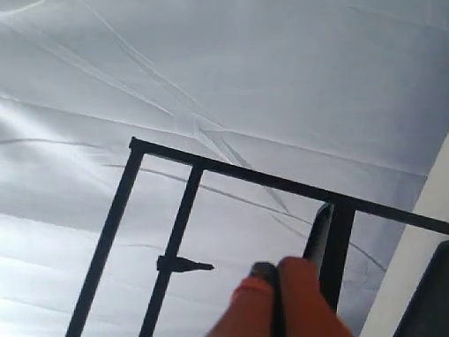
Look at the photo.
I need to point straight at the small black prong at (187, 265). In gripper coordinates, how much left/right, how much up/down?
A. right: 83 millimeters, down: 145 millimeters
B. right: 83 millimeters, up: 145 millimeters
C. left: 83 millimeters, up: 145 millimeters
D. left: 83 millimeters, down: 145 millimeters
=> D. left: 83 millimeters, down: 145 millimeters
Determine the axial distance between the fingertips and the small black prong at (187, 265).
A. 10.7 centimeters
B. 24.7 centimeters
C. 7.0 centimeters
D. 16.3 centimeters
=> B. 24.7 centimeters
